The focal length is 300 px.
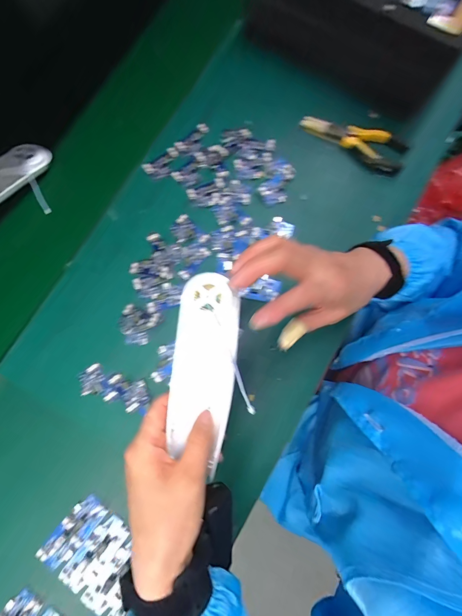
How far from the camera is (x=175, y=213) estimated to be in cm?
44.4

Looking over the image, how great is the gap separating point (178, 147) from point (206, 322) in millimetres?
334

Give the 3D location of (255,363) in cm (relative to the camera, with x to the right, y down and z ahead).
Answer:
(3.3, 7.3, 38.7)

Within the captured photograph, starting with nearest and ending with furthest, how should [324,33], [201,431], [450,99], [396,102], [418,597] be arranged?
1. [418,597]
2. [201,431]
3. [324,33]
4. [396,102]
5. [450,99]

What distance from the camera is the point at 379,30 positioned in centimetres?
36.8

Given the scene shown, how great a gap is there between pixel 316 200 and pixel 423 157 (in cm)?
16.8

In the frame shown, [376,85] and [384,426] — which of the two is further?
[376,85]

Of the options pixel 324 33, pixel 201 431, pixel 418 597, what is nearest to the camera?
pixel 418 597

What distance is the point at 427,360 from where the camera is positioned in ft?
0.87

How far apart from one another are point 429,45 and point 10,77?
2.638 ft

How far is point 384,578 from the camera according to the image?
0.566ft

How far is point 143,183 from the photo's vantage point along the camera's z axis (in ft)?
1.48

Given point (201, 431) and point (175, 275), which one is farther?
point (175, 275)

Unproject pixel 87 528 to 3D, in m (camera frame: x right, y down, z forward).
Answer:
(-0.180, 0.276, 0.372)

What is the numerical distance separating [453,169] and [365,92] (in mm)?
284

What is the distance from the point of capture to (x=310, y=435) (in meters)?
0.47

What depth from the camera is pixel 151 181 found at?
0.45 m

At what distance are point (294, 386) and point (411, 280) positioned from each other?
0.641 feet

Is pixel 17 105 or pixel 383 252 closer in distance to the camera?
pixel 383 252

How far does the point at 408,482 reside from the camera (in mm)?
204

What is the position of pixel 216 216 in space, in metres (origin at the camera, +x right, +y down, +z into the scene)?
(-0.021, -0.137, 0.444)

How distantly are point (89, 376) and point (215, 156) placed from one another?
14.48 inches

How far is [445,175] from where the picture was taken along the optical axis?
2.038ft
